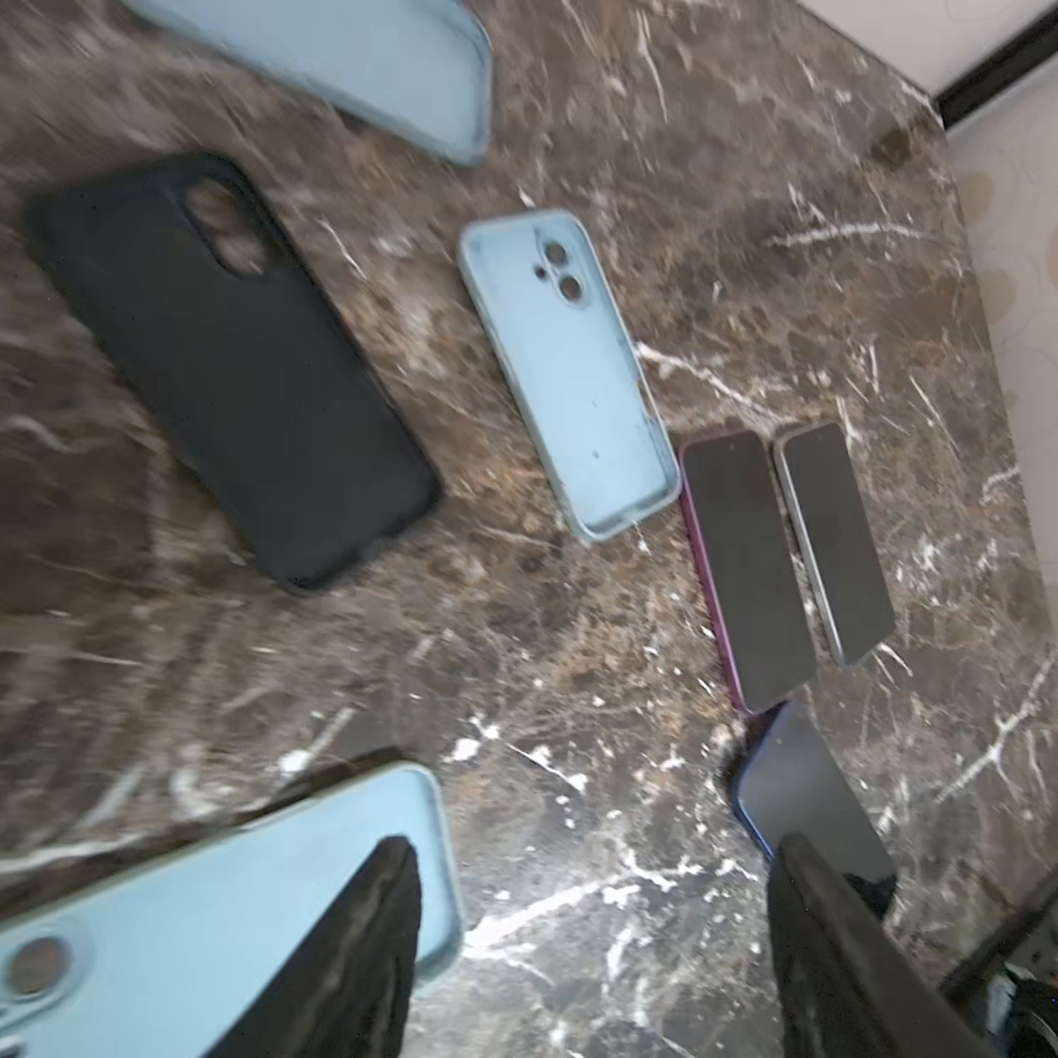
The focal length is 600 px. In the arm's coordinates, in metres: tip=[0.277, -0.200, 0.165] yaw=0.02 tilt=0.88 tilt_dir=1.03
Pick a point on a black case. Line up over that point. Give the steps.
Black case: pixel (234, 370)
Where the gripper would land: (354, 775)
Offset right in the picture ~ -0.054 m
Offset up in the picture ~ 0.134 m
Picture right, in the arm's axes = (cos(yaw), sin(yaw)) = (cos(0.02), sin(0.02)) = (1.000, 0.020)
Picture up, in the arm's axes = (-sin(yaw), cos(yaw)) = (-0.020, 1.000)
Move = offset right * picture right + offset up * picture up = -0.054 * (1.000, 0.020) + 0.134 * (-0.020, 1.000) = (-0.057, 0.133) m
Goal = tip + move = (0.277, -0.200) + (-0.057, 0.133) = (0.220, -0.067) m
Distance to move = sqrt((-0.057)**2 + 0.133**2) = 0.145 m
Lined up already (within 0.02 m)? 0.145 >= 0.02, so no
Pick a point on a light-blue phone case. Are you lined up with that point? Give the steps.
Light-blue phone case: pixel (187, 924)
Where the gripper would land: (354, 775)
Offset right in the picture ~ -0.047 m
Offset up in the picture ~ -0.038 m
Picture right, in the arm's axes = (cos(yaw), sin(yaw)) = (cos(0.02), sin(0.02)) = (1.000, 0.020)
Picture up, in the arm's axes = (-sin(yaw), cos(yaw)) = (-0.020, 1.000)
Move = offset right * picture right + offset up * picture up = -0.047 * (1.000, 0.020) + (-0.038) * (-0.020, 1.000) = (-0.046, -0.039) m
Goal = tip + move = (0.277, -0.200) + (-0.046, -0.039) = (0.231, -0.239) m
Distance to move = sqrt((-0.046)**2 + (-0.039)**2) = 0.060 m
Lined up (within 0.02 m)? 0.060 >= 0.02, so no
